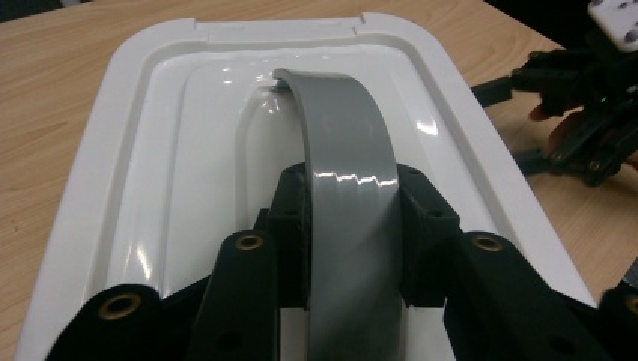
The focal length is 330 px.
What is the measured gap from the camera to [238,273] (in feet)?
0.199

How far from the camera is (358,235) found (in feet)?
0.263

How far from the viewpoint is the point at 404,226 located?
0.082 metres

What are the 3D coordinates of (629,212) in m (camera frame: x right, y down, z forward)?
(0.280, 0.029, 0.292)

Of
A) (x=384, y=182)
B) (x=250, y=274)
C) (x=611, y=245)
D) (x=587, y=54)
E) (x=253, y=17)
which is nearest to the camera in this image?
(x=250, y=274)

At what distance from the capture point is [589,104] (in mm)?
243

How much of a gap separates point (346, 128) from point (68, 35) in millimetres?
437

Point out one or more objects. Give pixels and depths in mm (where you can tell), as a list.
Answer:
- grey handle (346, 172): 84 mm
- white lid (187, 143)

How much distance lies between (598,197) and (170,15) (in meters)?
0.512

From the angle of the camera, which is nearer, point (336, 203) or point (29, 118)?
point (336, 203)

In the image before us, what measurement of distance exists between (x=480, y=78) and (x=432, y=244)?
37.7cm

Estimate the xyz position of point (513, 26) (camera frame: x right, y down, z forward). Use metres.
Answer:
(0.274, -0.218, 0.456)

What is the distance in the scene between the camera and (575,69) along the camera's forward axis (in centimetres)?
25.7

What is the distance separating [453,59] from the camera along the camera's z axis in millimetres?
401

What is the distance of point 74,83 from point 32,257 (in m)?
0.189

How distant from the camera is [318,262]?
78mm

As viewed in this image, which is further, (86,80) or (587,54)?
(86,80)

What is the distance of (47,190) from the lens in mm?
264
